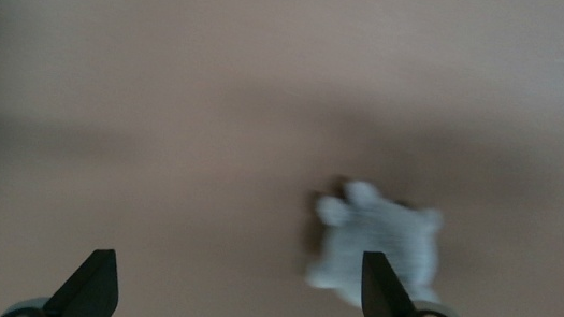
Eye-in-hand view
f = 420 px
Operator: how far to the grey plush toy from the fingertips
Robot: 20.9 centimetres
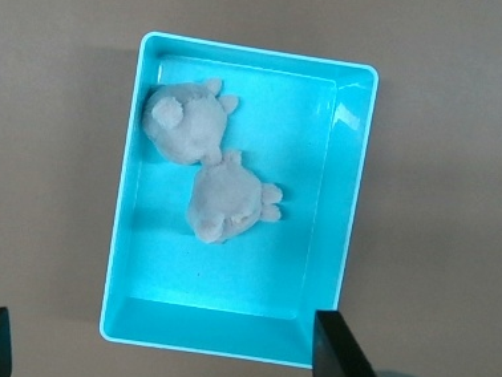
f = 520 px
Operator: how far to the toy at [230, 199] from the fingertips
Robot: 38.9 centimetres
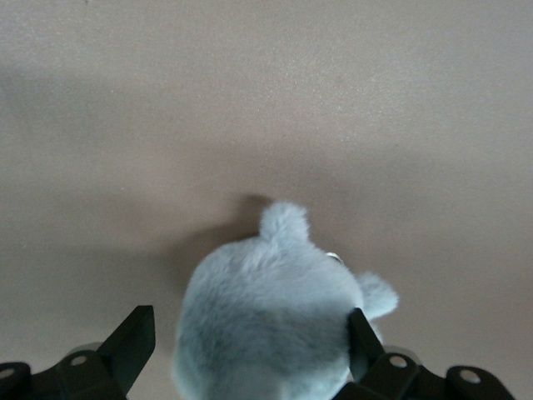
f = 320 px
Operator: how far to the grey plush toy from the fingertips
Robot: 3.6 centimetres
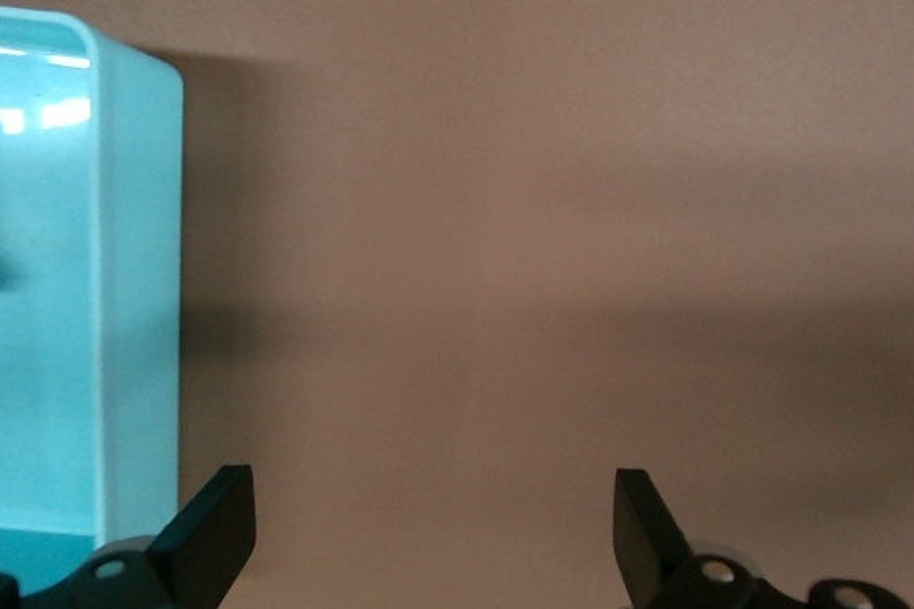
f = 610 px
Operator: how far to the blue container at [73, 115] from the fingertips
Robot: 31.2 centimetres
